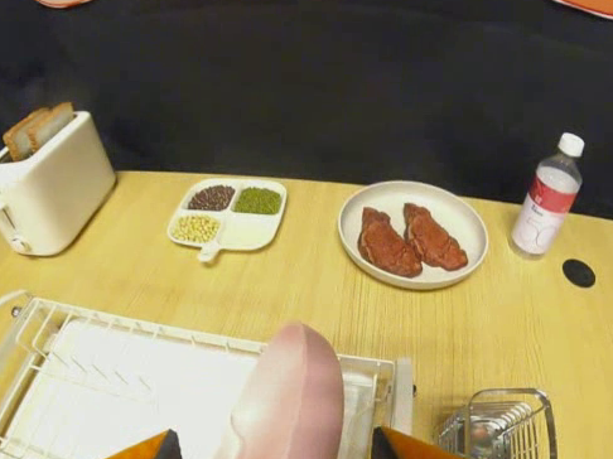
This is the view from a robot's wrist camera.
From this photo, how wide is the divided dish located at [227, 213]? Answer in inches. Best guess: 5.9 inches.
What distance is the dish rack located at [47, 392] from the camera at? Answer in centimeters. Maybe 37.9 centimeters.
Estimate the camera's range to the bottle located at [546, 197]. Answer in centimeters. Roughly 38.8 centimeters.
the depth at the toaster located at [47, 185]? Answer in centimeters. The depth is 46.7 centimeters.
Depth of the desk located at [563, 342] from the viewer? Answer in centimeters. Roughly 36.2 centimeters from the viewpoint.
